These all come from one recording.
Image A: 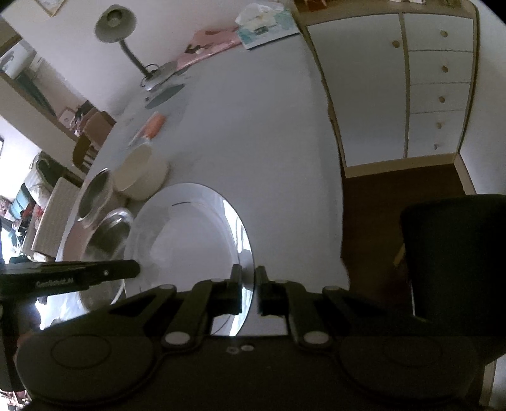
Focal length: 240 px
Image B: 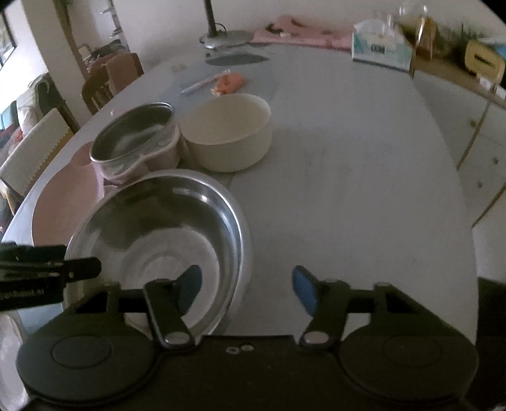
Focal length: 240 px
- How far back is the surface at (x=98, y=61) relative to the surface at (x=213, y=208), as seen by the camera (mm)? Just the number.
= 2231
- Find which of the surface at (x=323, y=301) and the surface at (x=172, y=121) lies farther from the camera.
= surface at (x=172, y=121)
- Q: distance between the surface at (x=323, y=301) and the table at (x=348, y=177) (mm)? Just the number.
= 212
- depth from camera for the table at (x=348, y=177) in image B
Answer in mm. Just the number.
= 255
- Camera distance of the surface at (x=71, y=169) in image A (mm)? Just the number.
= 1771
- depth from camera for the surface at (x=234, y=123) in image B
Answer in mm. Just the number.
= 301
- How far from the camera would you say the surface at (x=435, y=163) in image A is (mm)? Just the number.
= 851
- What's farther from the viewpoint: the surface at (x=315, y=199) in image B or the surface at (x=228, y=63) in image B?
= surface at (x=228, y=63) in image B
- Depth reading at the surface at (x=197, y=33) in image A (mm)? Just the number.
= 773
